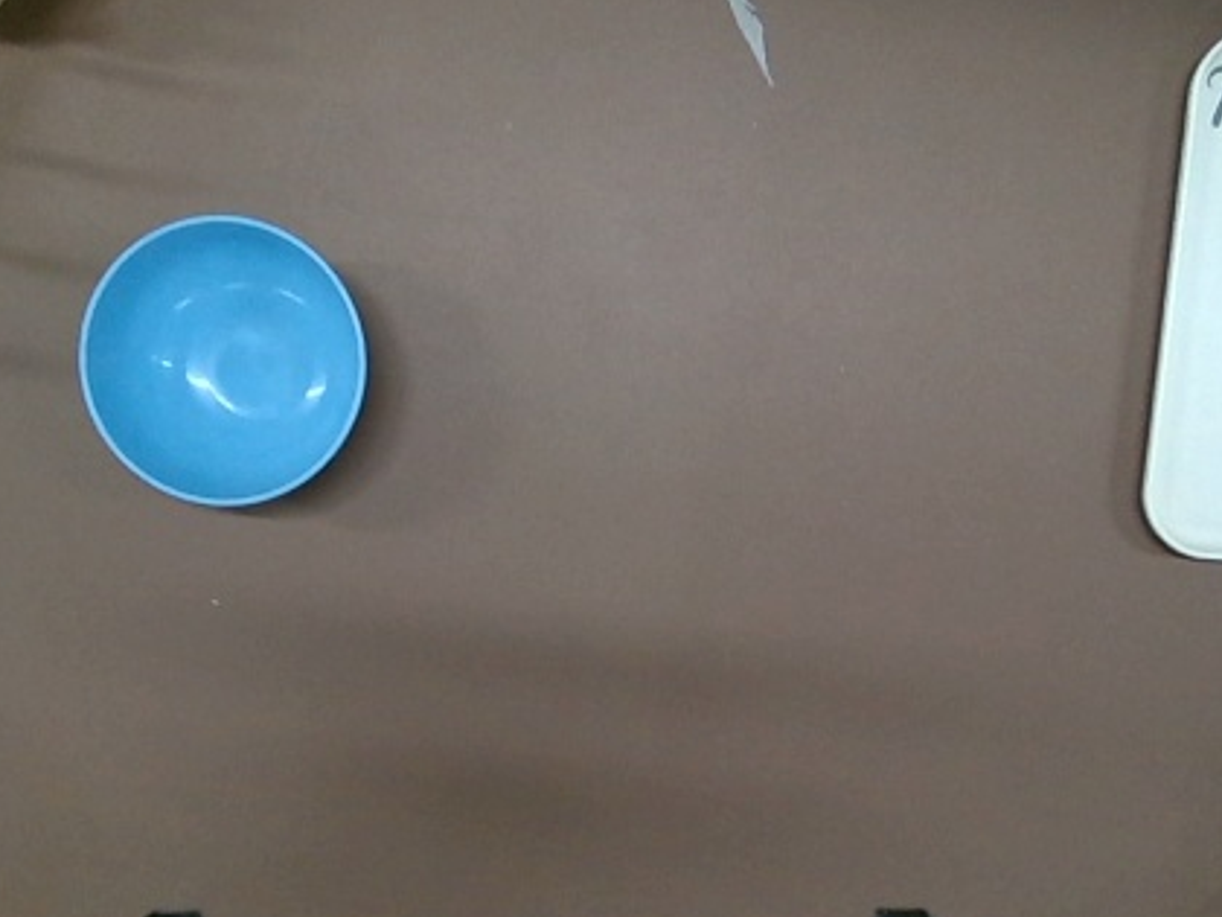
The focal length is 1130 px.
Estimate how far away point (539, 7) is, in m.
0.56
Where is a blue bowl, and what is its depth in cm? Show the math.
Location: (219, 327)
Edges: (120, 258), (325, 464)
Span in pixels = √((325 - 120)² + (464 - 258)²) = 291 px
Actual span ≈ 13.3 cm
Distance = focal length × actual span / span in pixels = 1130 × 13.3 / 291 = 51.6 cm
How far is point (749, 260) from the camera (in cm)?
56.8
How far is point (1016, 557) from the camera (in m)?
0.58
